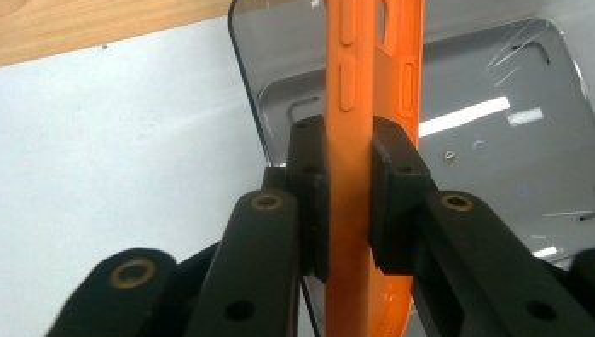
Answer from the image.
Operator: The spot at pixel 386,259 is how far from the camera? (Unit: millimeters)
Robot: 85 millimeters
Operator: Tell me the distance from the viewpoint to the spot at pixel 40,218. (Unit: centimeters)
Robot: 22.9 centimeters
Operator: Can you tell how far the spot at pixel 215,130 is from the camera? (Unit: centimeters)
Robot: 24.2 centimeters
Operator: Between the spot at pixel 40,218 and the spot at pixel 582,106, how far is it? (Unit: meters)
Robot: 0.361 meters
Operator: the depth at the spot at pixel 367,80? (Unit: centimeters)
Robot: 9.4 centimeters
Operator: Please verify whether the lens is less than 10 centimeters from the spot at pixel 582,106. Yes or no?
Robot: no
